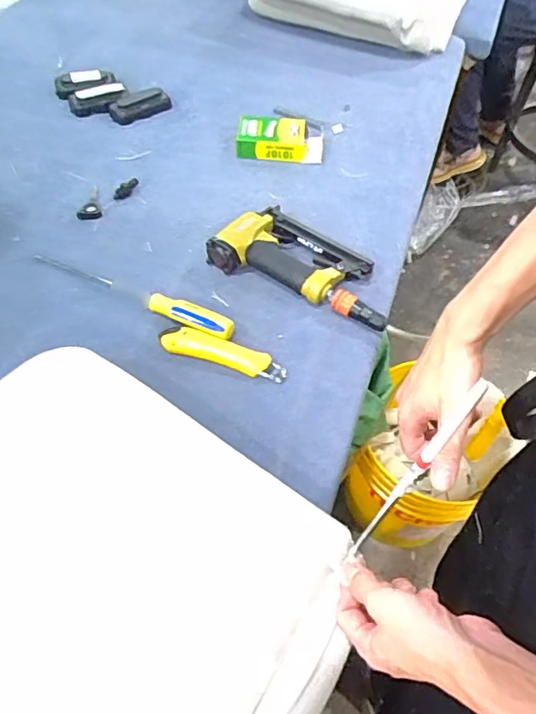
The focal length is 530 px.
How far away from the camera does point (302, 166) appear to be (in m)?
0.900

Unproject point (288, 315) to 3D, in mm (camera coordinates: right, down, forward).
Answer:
(28, -55, 698)

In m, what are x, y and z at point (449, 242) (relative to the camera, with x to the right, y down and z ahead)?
(0.687, -0.433, 2.009)

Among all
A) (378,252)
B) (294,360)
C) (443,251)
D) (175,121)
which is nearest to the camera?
(294,360)

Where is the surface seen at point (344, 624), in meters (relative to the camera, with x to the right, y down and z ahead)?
(0.065, 0.227, 0.450)

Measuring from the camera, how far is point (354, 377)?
25.12 inches

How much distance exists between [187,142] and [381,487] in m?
0.750

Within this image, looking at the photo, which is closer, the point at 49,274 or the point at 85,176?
the point at 49,274

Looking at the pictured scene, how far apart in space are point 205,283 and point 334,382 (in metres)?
0.230

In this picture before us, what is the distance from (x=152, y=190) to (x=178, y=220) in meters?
0.089

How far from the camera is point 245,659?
437 millimetres

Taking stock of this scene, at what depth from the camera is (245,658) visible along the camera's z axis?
0.438 m

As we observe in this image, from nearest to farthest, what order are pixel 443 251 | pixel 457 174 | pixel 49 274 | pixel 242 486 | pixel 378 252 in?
pixel 242 486 < pixel 49 274 < pixel 378 252 < pixel 443 251 < pixel 457 174

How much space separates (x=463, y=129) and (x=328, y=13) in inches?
46.97

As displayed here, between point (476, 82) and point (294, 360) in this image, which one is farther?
point (476, 82)

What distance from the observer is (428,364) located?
1.553 feet

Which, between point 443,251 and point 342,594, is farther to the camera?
point 443,251

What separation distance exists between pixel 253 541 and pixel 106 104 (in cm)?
84.7

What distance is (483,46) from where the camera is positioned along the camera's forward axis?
4.088ft

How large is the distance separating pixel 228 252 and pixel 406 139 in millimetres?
473

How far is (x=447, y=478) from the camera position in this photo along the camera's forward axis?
0.449 meters

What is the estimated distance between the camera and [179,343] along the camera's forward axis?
64.7cm

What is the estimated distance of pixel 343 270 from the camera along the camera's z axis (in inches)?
28.47
